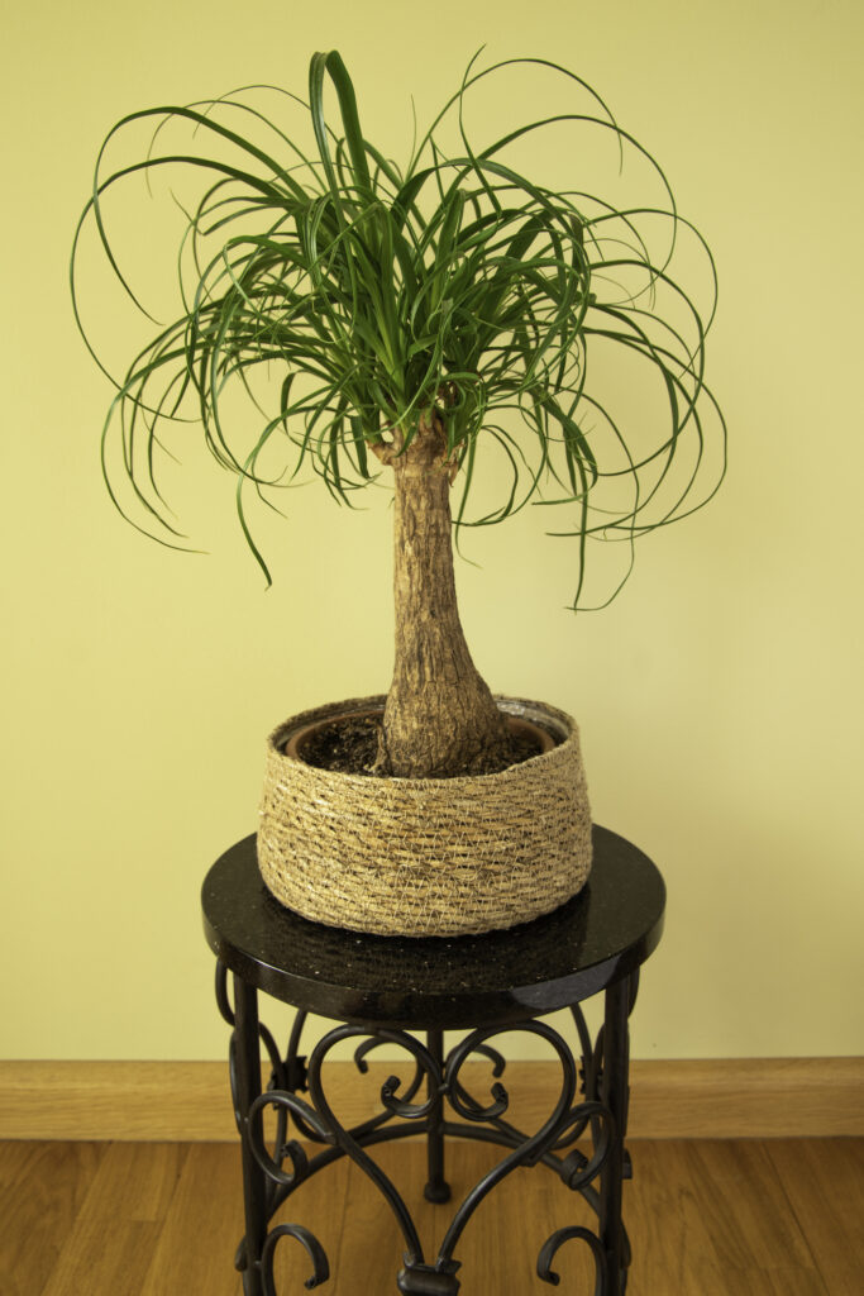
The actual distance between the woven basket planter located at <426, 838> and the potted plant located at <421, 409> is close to 279 mm.
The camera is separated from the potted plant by 980 mm.
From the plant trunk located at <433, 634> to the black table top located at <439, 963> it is 223 mm.
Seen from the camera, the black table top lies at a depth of 950 mm.
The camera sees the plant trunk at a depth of 1025 mm.
